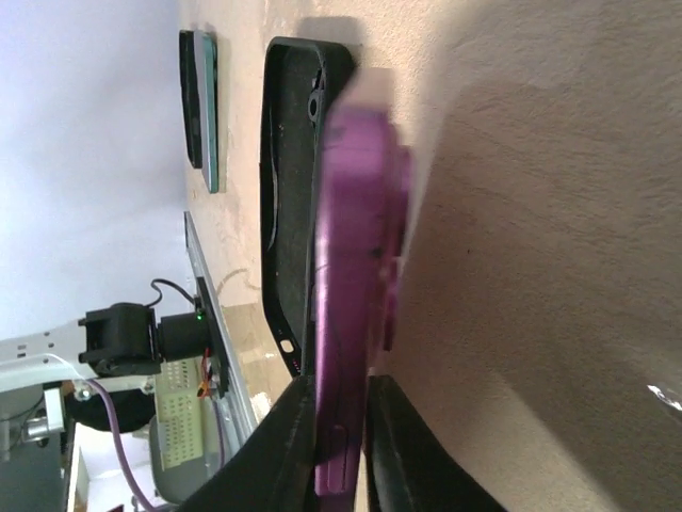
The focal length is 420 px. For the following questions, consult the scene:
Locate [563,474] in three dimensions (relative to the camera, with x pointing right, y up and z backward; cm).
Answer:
(4.4, -4.4, -8.2)

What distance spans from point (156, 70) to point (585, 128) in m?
0.742

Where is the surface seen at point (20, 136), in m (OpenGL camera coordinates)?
(-0.498, 0.183, -0.641)

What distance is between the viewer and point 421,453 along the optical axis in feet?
0.197

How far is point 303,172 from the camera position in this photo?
7.30 inches

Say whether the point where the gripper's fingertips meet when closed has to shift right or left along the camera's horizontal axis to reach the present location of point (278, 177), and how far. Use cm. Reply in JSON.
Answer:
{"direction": "left", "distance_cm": 3.3}

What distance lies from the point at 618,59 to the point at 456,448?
0.097m

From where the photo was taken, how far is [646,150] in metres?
0.063

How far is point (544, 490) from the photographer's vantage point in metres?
0.087

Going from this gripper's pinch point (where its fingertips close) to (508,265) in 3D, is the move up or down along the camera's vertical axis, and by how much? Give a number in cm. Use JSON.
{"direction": "up", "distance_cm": 3.1}

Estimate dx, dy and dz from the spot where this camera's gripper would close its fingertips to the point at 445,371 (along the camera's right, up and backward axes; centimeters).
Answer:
(2.8, 0.1, -1.8)

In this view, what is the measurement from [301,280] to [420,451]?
14.7 cm

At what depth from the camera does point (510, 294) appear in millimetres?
90

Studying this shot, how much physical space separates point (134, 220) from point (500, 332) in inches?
31.81

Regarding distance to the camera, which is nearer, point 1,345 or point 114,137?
point 1,345

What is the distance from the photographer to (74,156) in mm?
684

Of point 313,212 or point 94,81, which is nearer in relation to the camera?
point 313,212

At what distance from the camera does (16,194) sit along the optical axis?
67.8 centimetres

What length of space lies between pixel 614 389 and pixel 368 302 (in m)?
0.046

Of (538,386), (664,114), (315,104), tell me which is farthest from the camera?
(315,104)

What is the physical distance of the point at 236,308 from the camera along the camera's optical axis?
405 mm

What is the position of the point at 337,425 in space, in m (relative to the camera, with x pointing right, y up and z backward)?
(-0.001, -0.031, -0.076)

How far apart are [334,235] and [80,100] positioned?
2.473 ft

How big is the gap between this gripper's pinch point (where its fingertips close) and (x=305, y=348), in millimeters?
89

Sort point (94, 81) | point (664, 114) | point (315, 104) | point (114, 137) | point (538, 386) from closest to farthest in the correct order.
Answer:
point (664, 114) → point (538, 386) → point (315, 104) → point (94, 81) → point (114, 137)

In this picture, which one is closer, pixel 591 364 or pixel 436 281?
pixel 591 364

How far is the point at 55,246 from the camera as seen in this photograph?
29.31 inches
